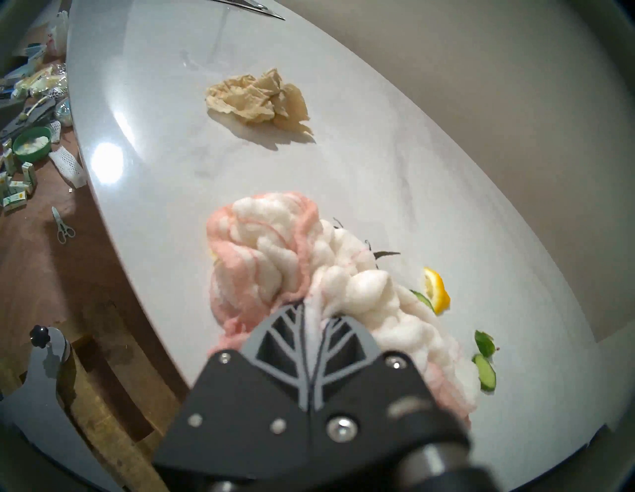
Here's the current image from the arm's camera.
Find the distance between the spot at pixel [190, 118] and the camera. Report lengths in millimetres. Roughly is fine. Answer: 164 mm
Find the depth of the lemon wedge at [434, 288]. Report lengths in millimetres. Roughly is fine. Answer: 181 mm
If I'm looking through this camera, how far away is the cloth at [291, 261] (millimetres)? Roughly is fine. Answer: 100 mm
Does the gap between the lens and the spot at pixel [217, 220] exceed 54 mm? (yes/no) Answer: yes
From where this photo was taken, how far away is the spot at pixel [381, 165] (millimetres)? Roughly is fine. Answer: 281 mm
